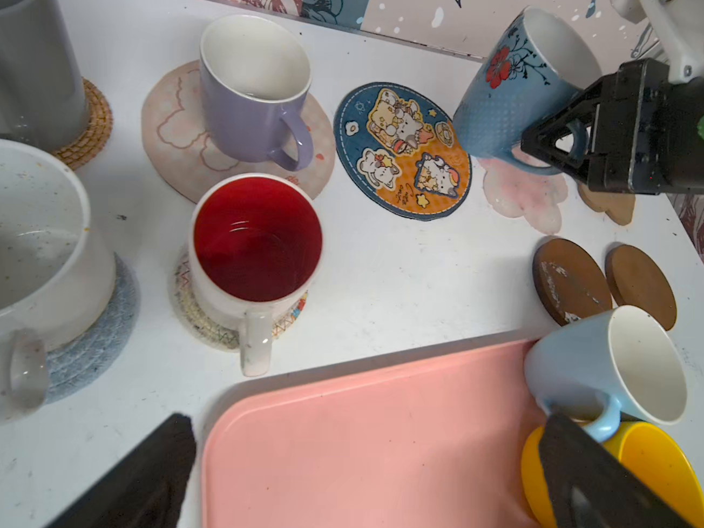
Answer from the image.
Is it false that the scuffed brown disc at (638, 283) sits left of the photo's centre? yes
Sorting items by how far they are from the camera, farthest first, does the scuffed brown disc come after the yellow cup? no
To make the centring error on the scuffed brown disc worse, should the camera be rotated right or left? left
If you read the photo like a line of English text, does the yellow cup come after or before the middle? after
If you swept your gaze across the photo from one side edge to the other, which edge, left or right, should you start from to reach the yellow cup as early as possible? right
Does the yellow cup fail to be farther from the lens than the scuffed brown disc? yes
